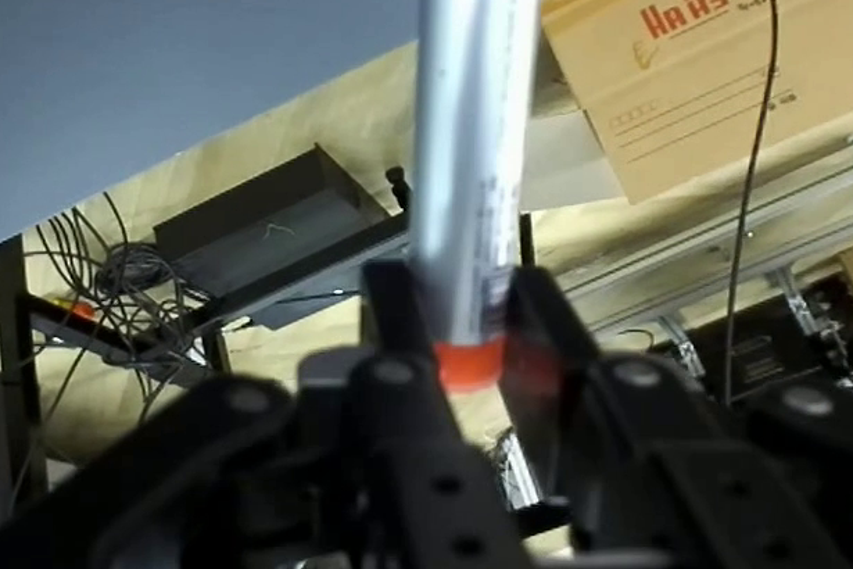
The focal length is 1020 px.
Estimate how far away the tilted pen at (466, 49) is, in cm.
14.6
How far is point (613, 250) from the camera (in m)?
2.419
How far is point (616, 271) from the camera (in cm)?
246.9
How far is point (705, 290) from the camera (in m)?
2.699
